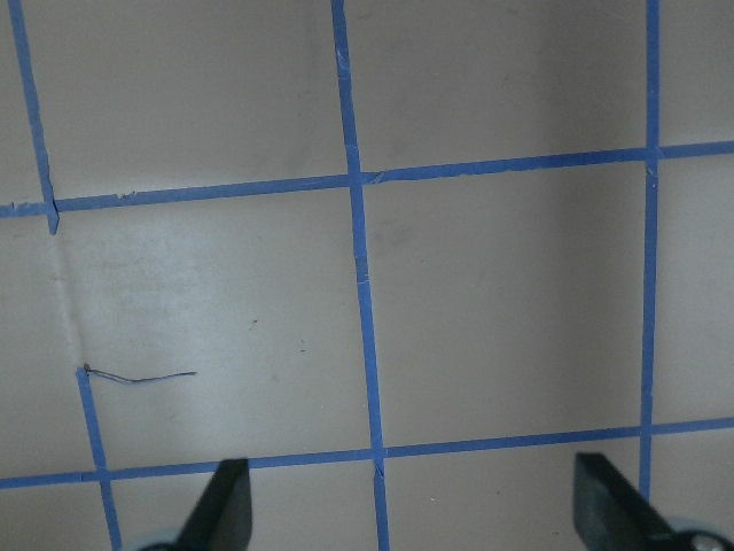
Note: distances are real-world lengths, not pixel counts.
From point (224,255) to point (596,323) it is 31.8 cm.
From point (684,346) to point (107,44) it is 53.0 cm.
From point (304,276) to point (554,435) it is 26.2 cm.
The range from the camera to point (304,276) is 44.3 cm.
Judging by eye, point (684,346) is 45.8 cm from the camera.
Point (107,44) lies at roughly 40.5 cm from the camera.
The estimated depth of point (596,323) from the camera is 45.3 cm.
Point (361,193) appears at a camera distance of 43.0 cm.
